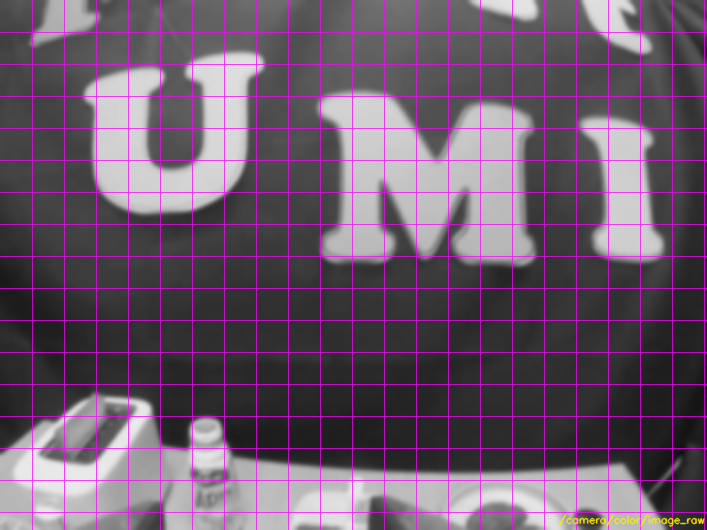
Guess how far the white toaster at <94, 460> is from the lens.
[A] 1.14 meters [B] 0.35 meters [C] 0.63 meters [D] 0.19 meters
[B] 0.35 meters
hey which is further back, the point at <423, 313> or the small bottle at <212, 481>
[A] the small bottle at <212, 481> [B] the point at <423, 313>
[B] the point at <423, 313>
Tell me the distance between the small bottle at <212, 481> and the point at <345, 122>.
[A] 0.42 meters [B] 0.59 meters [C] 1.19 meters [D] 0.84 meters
[B] 0.59 meters
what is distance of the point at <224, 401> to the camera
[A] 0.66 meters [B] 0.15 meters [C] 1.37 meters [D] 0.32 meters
[A] 0.66 meters
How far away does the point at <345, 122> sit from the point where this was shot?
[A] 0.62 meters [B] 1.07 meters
[A] 0.62 meters
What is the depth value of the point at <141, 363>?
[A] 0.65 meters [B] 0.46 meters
[A] 0.65 meters
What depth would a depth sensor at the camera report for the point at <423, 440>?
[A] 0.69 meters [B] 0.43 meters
[A] 0.69 meters
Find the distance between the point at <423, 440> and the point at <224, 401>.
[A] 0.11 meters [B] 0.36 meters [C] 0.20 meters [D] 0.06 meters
[B] 0.36 meters
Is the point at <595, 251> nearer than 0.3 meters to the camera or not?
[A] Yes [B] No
[B] No
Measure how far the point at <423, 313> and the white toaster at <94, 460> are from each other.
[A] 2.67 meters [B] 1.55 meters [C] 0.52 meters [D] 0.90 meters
[C] 0.52 meters
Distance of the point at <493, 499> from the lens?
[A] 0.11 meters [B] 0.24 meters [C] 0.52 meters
[C] 0.52 meters
